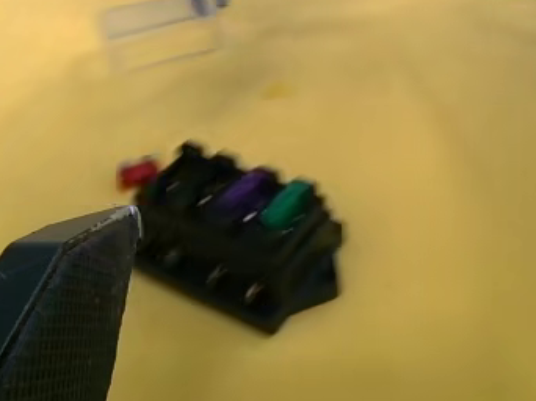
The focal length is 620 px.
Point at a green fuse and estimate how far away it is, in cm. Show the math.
Location: (290, 204)
Edges: (267, 228), (311, 183)
Apparent span = √((311 − 267)² + (228 − 183)²) = 63 px
True span ≈ 1.9 cm
Distance from the camera = focal length × true span ÷ apparent span = 620 × 1.9 ÷ 63 = 18.7 cm
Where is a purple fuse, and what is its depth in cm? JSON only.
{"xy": [245, 190], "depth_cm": 18.9}
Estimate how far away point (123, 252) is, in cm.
9.5
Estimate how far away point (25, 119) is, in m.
0.278
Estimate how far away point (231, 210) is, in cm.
18.6
